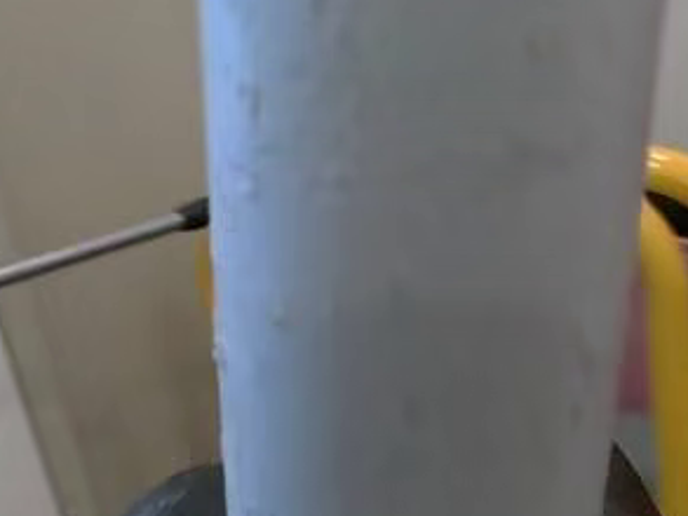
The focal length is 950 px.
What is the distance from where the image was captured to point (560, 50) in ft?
0.174

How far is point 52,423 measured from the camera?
96.5 cm

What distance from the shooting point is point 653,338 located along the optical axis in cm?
80.9

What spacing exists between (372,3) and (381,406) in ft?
0.077

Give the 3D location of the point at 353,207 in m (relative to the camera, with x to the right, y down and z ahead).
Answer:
(0.000, -0.003, 0.055)

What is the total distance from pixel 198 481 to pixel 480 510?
0.086 ft

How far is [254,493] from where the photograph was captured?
0.193ft

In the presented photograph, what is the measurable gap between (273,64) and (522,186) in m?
0.016

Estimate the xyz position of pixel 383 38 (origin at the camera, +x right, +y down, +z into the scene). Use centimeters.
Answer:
(0.2, -1.2, 5.2)

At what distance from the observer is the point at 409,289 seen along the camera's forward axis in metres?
0.056

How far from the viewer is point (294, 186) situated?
0.183ft

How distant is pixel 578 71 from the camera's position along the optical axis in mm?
54

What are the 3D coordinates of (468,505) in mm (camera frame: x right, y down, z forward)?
(8, 15, 59)

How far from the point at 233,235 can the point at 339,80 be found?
0.041 ft

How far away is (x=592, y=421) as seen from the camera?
63mm

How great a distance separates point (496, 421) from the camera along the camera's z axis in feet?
0.193
